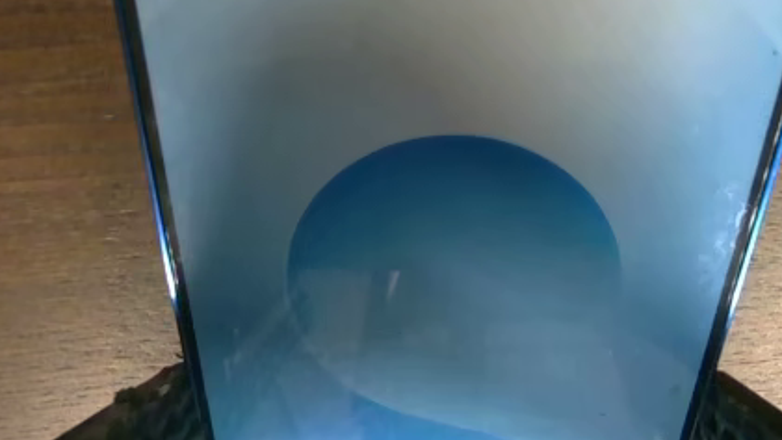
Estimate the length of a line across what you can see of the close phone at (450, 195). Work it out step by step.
Real size ≈ 7.8 cm
Edge pixels: (153, 188), (764, 204)
Size in pixels = √((764 - 153)² + (204 - 188)²) = 611 px
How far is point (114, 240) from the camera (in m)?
0.156
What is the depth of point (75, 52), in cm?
14.1
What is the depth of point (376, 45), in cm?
7.0
